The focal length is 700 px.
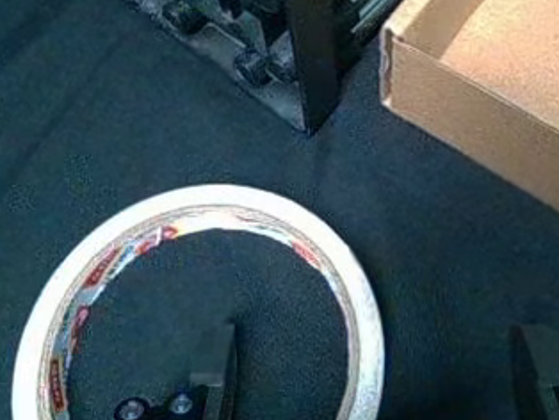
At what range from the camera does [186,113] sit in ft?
0.735

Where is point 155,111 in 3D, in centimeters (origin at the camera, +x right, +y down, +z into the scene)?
(-3.9, -3.2, 22.6)

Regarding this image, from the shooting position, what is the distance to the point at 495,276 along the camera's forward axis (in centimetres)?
19.0

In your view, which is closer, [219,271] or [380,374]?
[380,374]

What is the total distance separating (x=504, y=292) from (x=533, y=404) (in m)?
0.035

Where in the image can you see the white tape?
[198,349]

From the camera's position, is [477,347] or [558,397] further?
[477,347]

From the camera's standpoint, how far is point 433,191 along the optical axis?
0.202m

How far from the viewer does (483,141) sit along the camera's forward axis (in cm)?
19.3

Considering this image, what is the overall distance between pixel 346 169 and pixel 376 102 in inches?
1.00

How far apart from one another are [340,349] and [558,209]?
73 millimetres

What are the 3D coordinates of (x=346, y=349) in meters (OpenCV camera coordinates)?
(0.018, 0.036, 0.187)

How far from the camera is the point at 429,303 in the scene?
189 millimetres

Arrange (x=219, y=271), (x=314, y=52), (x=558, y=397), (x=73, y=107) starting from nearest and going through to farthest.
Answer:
(x=558, y=397) → (x=314, y=52) → (x=219, y=271) → (x=73, y=107)

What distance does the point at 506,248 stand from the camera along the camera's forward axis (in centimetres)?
19.3

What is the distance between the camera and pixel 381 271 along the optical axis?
0.195 metres

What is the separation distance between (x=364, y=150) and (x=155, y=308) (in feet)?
0.245

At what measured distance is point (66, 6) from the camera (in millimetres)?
249
